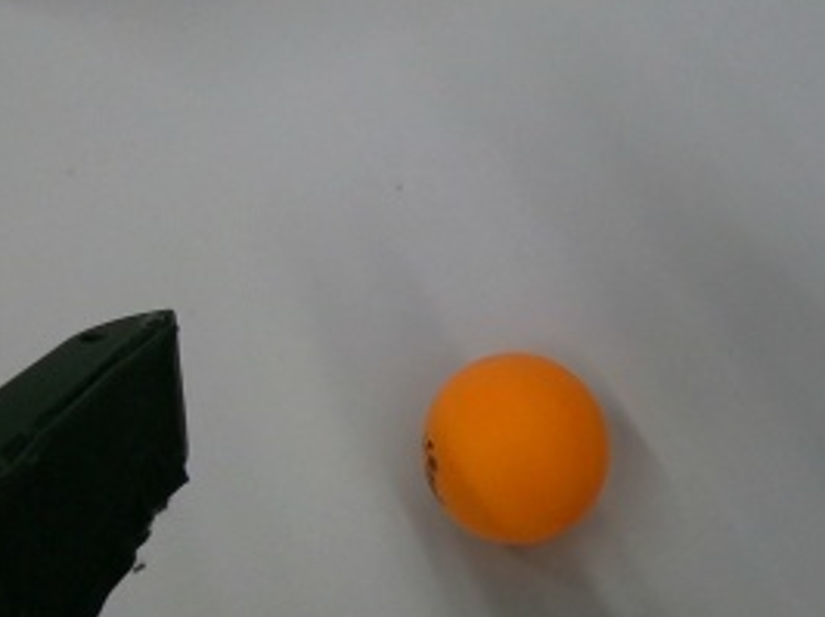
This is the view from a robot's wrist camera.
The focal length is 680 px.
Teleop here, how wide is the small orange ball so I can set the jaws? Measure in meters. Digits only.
0.037
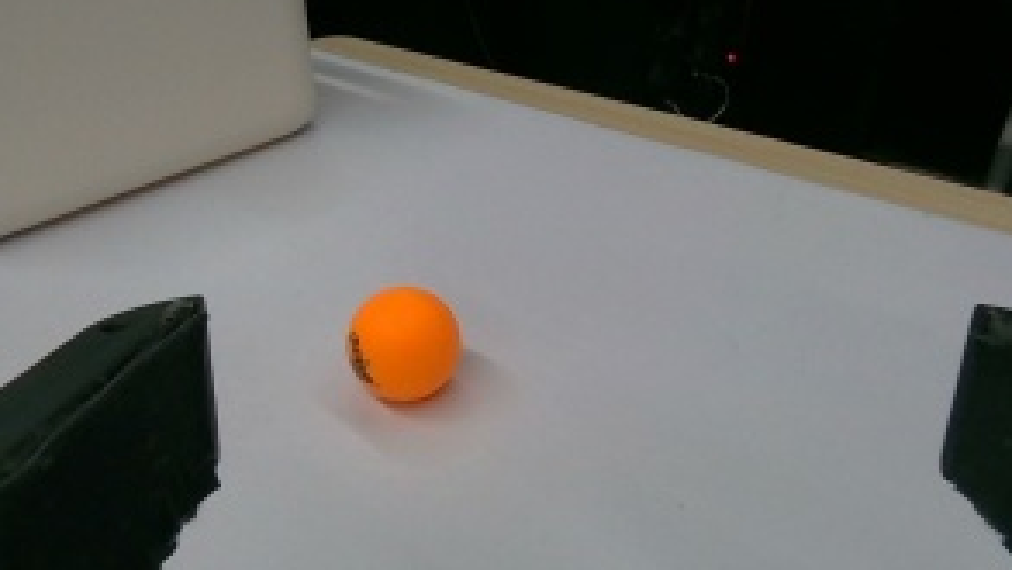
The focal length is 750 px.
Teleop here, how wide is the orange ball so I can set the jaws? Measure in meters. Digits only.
0.038
